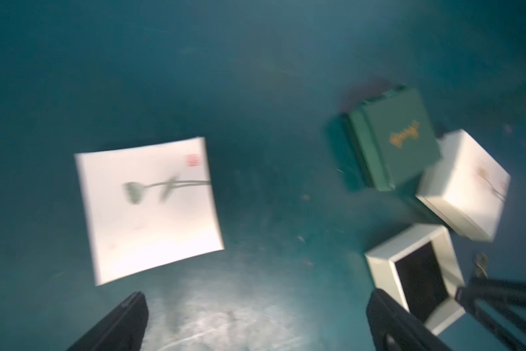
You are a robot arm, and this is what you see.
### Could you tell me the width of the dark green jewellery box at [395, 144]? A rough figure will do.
9 centimetres.

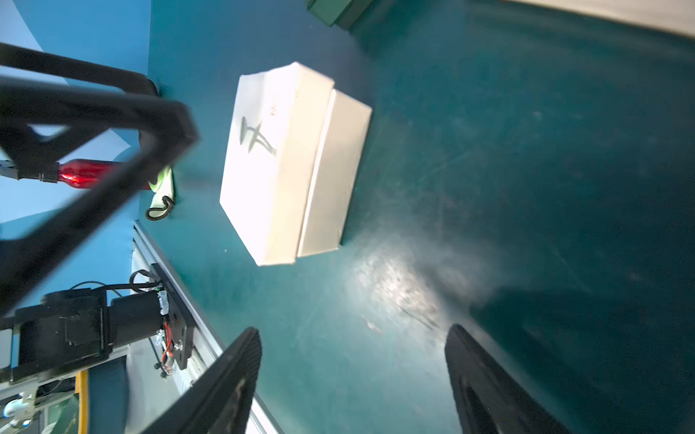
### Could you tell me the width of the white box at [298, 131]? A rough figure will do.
8 centimetres.

